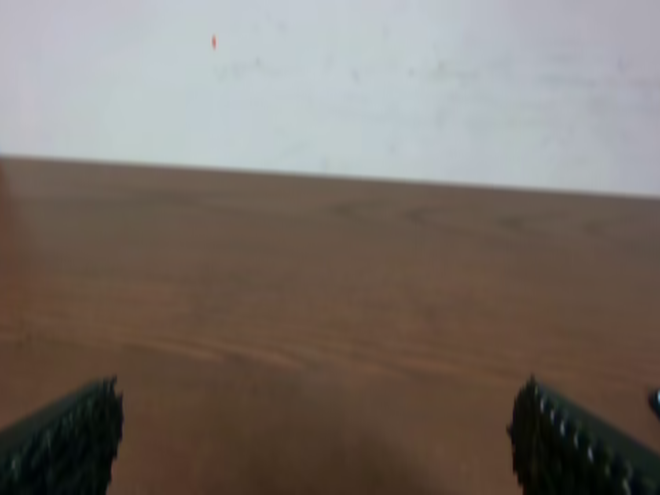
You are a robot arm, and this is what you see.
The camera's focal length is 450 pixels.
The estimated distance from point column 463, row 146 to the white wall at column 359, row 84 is 15.8cm.
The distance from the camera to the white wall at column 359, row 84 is 55.3cm.
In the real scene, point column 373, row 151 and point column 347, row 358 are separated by 34.1cm, point to point.
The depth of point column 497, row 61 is 52.7cm.
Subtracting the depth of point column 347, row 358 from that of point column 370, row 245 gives 13.7cm.
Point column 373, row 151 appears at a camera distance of 59.6cm.
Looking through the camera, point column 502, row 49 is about 51.9cm away.
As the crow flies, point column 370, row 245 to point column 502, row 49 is 28.3cm.
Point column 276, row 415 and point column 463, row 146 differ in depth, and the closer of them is point column 276, row 415.
